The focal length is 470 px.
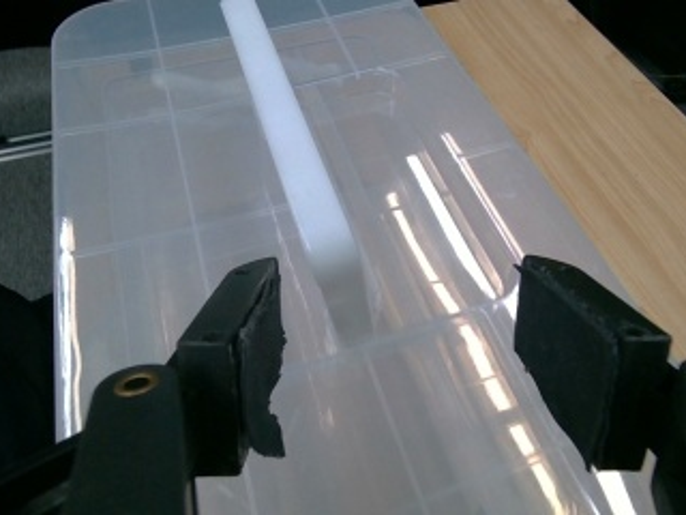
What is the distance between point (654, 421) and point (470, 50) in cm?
52.4

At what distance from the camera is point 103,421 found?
0.060 m

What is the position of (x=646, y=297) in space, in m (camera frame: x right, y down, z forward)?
(0.235, 0.031, 0.349)

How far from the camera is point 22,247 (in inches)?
45.80

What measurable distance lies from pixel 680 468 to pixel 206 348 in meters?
0.069

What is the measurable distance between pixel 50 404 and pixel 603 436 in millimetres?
373

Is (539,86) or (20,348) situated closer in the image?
(20,348)

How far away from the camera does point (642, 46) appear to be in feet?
4.617

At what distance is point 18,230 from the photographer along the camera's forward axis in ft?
3.903

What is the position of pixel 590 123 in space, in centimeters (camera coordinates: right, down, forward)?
(24.7, -13.3, 45.2)

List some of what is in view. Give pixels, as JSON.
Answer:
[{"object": "handle", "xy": [296, 170]}]

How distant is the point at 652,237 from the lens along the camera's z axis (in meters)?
0.379

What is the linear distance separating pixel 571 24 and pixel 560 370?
0.595 m

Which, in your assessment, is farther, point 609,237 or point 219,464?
point 609,237

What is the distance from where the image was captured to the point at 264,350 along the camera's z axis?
0.282ft

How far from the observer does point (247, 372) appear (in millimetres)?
74

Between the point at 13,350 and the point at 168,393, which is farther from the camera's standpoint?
the point at 13,350

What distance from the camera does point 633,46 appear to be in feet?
4.679
